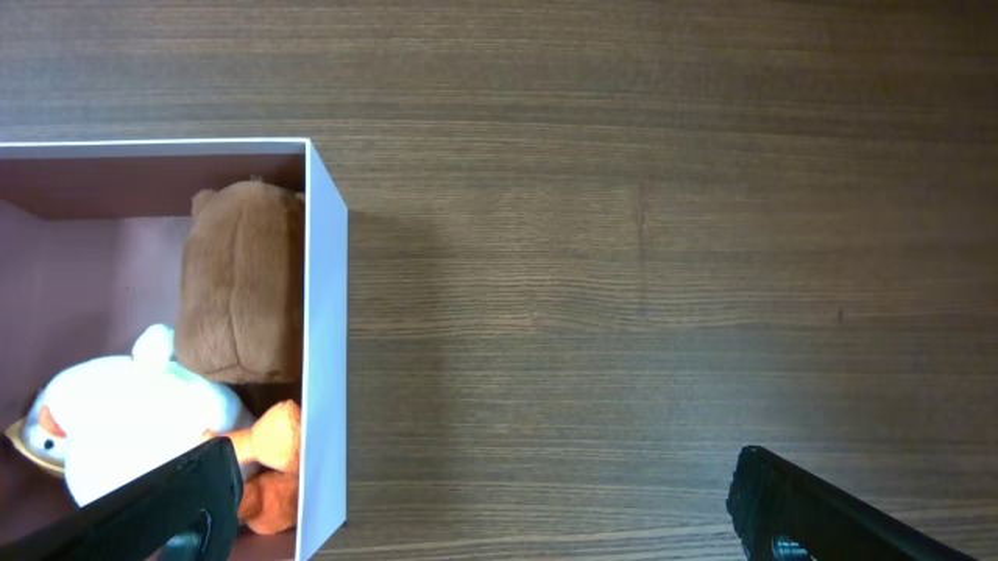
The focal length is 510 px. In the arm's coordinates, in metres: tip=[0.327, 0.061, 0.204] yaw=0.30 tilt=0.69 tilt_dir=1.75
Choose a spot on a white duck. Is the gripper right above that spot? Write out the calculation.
White duck: pixel (127, 410)
Spot straight below the gripper: (460, 428)
Error right in the image ≈ -0.158 m
Error up in the image ≈ 0.009 m
Image right, in the arm's axes = (cos(yaw), sin(yaw)) = (cos(0.30), sin(0.30)) = (0.955, 0.296)
Image up, in the arm's axes = (-sin(yaw), cos(yaw)) = (-0.296, 0.955)
Move = error right · image right + error up · image up = -0.158 · (0.955, 0.296) + 0.009 · (-0.296, 0.955) = (-0.154, -0.038) m
Goal = tip + move = (0.327, 0.061) + (-0.154, -0.038) = (0.173, 0.023) m
Distance to move = √((-0.154)² + (-0.038)²) = 0.159 m
Lined up (within 0.02 m)? 0.159 ≥ 0.02, so no
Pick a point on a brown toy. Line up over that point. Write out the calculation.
Brown toy: pixel (237, 343)
Spot straight below the gripper: (460, 428)
Error right in the image ≈ -0.109 m
Error up in the image ≈ 0.040 m
Image right, in the arm's axes = (cos(yaw), sin(yaw)) = (cos(0.30), sin(0.30)) = (0.955, 0.296)
Image up, in the arm's axes = (-sin(yaw), cos(yaw)) = (-0.296, 0.955)
Move = error right · image right + error up · image up = -0.109 · (0.955, 0.296) + 0.040 · (-0.296, 0.955) = (-0.116, 0.006) m
Goal = tip + move = (0.327, 0.061) + (-0.116, 0.006) = (0.211, 0.067) m
Distance to move = √((-0.116)² + 0.006²) = 0.116 m
Lined up before moving (within 0.02 m)? 0.116 ≥ 0.02, so no
